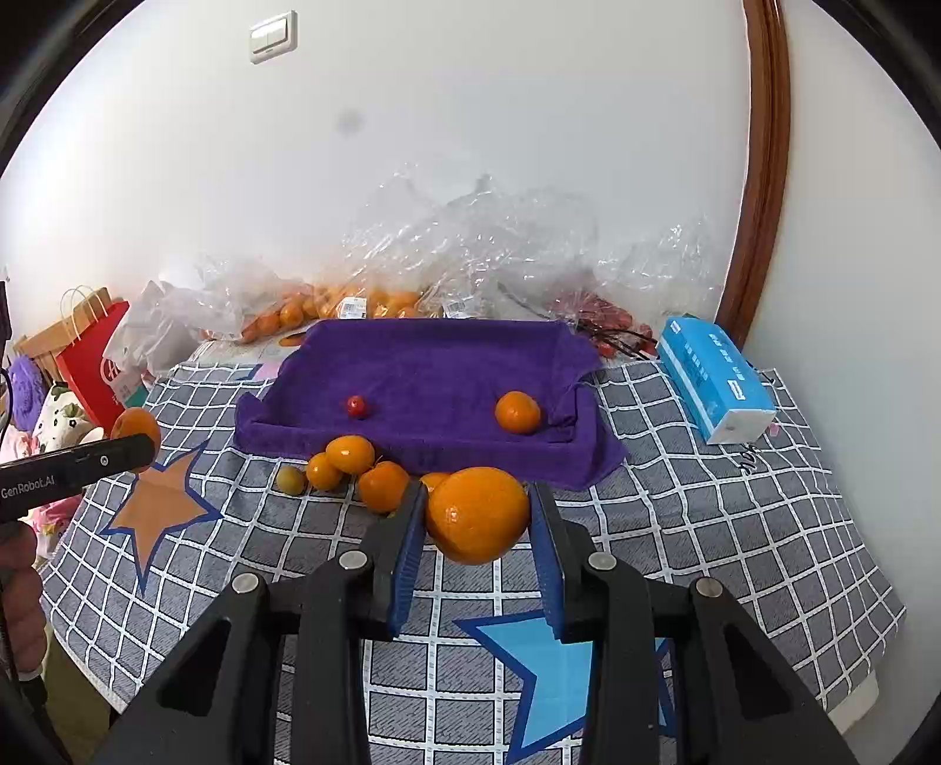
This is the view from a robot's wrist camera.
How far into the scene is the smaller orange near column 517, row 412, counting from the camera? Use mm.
Depth: 330 millimeters.
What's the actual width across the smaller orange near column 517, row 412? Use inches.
Roughly 1.7 inches.
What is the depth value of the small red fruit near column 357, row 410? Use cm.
Somewhere near 35.3 centimeters.
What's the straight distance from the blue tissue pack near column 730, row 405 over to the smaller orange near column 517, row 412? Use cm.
Around 21.0 centimeters.
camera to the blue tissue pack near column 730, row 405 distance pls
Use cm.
Estimated at 28.8 centimeters.
